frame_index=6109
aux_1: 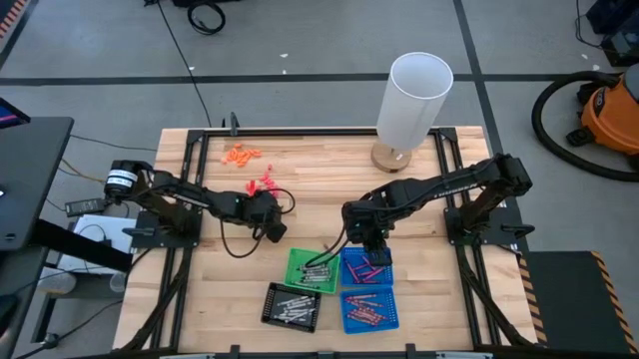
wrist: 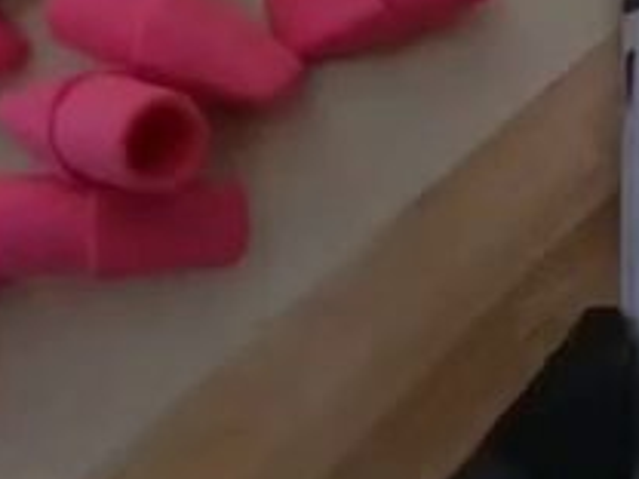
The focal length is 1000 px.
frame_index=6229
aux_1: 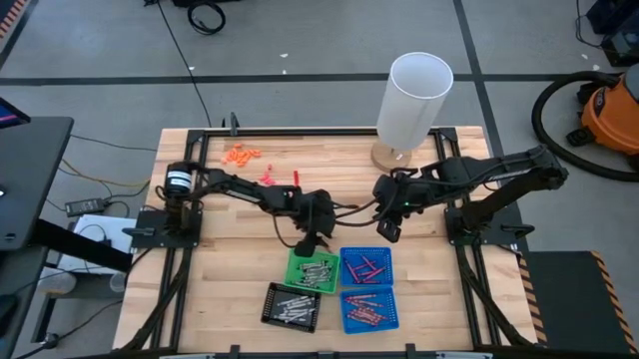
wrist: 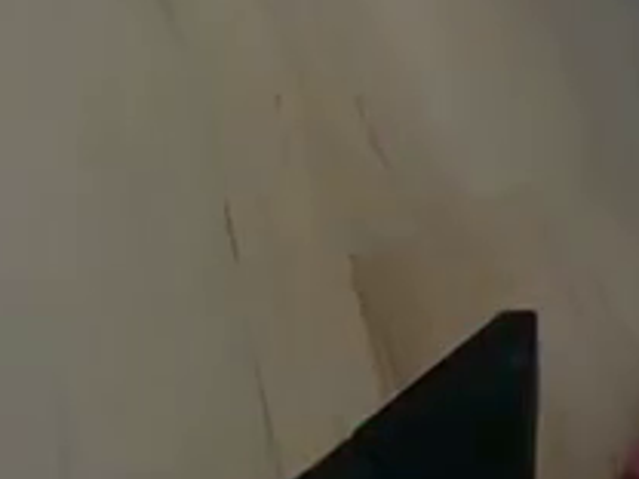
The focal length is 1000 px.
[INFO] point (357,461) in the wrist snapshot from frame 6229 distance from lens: 7.3cm
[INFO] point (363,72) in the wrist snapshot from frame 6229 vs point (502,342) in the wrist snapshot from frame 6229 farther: point (363,72) in the wrist snapshot from frame 6229
